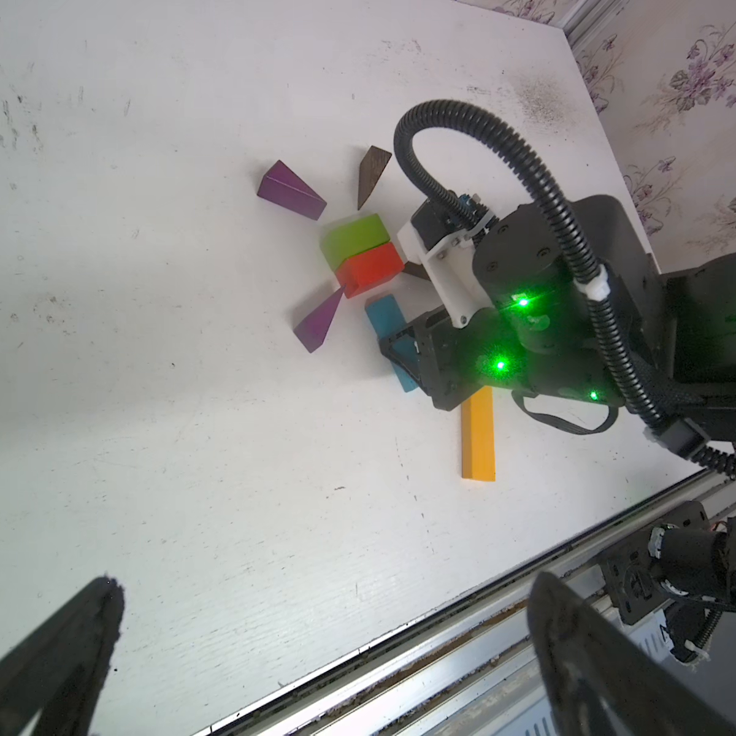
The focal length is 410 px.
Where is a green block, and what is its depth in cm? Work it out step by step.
Location: (359, 236)
Edges: (324, 255), (382, 223)
Size in pixels = √((382 - 324)² + (255 - 223)²) = 66 px
Real size ≈ 6.6 cm
Depth = focal length × real size / size in pixels = 410 × 6.6 / 66 = 41.0 cm
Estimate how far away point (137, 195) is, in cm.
35.8
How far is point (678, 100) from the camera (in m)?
0.661
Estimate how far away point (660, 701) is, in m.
0.060
